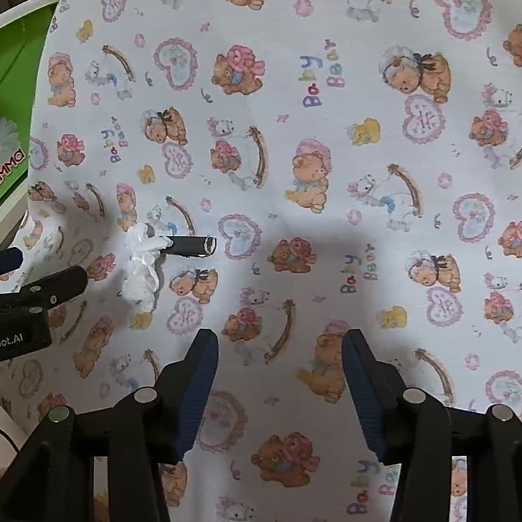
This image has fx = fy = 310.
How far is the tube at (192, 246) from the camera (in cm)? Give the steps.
Actual size: about 3.8 cm
Endpoints: (166, 246), (216, 247)
Size in pixels = sqrt((216 - 166)^2 + (247 - 246)^2) = 50 px
Depth = focal length * actual size / size in pixels = 310 * 3.8 / 50 = 23.6 cm
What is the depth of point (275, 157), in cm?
18.3
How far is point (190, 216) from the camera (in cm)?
23.3
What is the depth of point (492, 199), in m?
0.163
